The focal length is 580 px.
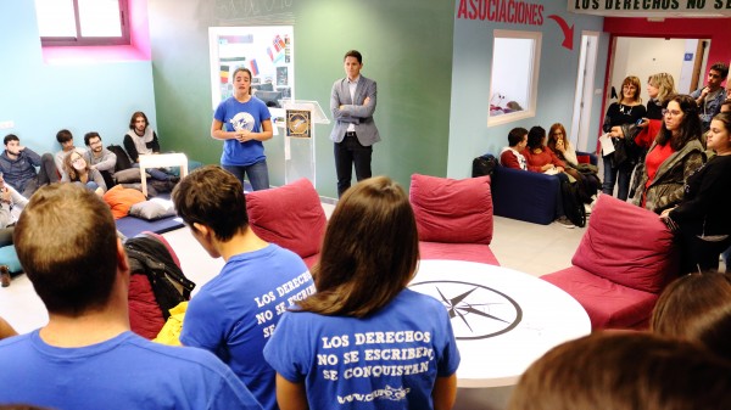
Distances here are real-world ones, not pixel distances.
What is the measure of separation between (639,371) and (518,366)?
1885 millimetres

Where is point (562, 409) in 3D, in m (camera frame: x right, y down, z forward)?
(0.20, 0.21, 0.60)

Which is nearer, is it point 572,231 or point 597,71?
point 572,231

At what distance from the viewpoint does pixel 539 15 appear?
7039 millimetres

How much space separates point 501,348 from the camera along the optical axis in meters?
2.50

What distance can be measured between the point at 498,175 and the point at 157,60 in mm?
5154

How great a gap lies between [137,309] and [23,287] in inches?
109

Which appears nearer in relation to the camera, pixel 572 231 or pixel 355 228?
pixel 355 228

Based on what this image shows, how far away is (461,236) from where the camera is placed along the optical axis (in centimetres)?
427

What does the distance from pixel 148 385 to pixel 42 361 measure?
22 cm

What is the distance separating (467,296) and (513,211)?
3.68 metres

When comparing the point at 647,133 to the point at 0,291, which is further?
the point at 647,133

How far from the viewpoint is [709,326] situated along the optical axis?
1139mm

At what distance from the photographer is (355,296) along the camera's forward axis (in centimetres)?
145

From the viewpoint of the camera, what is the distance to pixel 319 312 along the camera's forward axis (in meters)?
1.45

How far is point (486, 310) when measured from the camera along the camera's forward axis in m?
2.84

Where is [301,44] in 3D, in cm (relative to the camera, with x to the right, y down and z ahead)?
(-75, -189, 684)

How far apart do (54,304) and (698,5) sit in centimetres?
759

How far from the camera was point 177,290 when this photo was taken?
106 inches

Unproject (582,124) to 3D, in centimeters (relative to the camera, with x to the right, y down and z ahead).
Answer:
(352, -130, 945)

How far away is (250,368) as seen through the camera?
1879mm

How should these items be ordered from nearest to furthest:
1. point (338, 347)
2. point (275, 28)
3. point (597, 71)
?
point (338, 347) → point (275, 28) → point (597, 71)

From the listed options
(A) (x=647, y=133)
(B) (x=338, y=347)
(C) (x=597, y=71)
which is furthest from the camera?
(C) (x=597, y=71)
